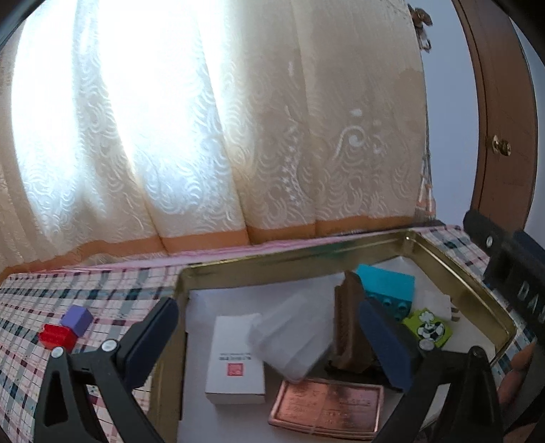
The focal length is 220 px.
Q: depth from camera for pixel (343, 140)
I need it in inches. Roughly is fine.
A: 11 inches
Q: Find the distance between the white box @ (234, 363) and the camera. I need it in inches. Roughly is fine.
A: 5 inches
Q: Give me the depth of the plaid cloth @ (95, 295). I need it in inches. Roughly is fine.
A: 9 inches
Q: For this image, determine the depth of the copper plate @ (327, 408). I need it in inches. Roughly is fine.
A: 4 inches
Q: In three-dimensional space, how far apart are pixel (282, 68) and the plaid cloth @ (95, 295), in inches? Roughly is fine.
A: 16 inches
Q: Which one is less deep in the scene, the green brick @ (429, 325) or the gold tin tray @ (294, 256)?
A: the green brick
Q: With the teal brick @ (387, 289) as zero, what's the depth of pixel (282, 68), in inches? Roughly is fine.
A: 2 inches
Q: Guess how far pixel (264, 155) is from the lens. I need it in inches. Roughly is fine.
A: 11 inches
